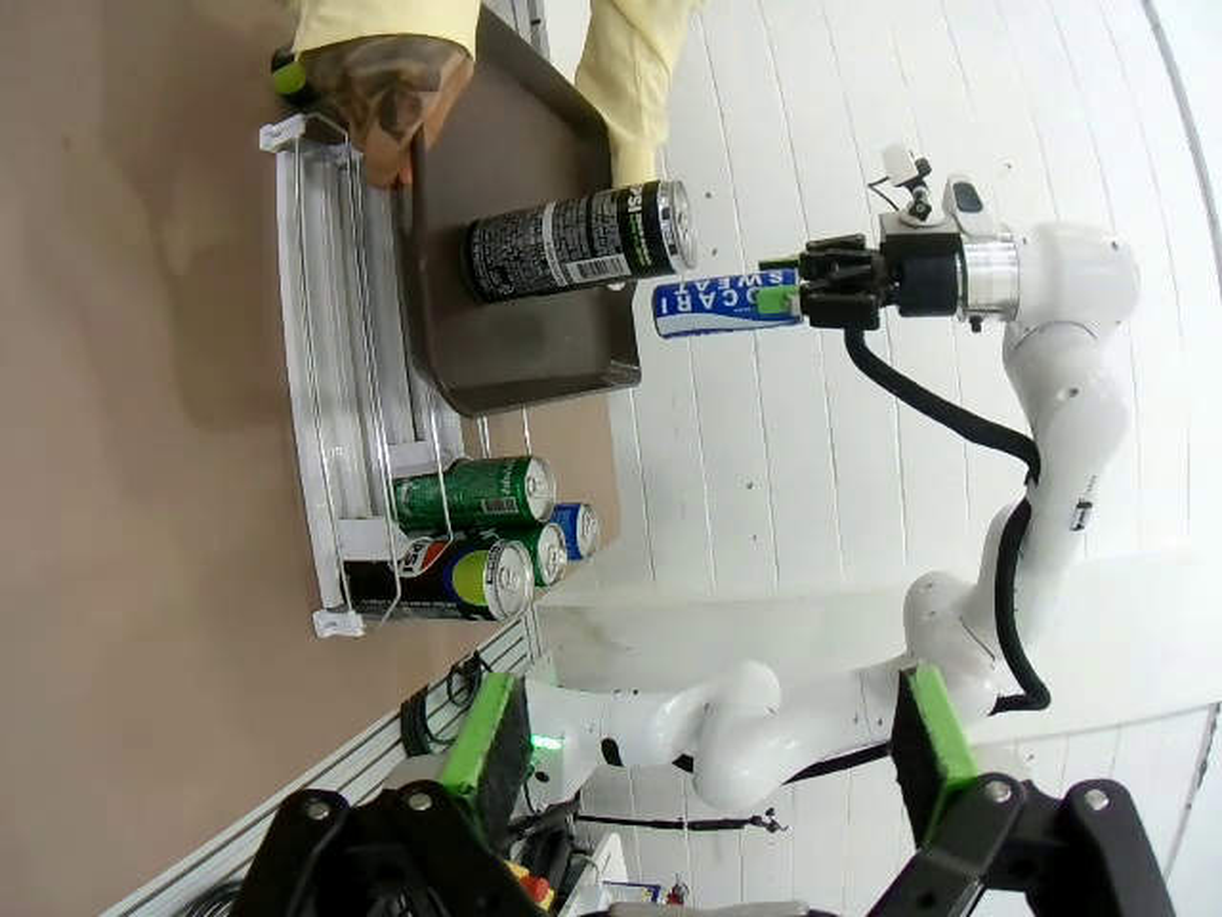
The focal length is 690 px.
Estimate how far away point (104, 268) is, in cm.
30.6
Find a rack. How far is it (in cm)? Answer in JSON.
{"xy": [371, 425], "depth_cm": 53.0}
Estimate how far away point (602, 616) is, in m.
2.080
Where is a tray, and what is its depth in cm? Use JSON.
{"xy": [524, 142], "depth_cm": 54.2}
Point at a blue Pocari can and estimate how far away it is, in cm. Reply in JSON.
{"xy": [715, 304], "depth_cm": 58.5}
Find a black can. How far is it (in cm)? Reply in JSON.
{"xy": [621, 218], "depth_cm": 40.0}
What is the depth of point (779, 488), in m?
1.406
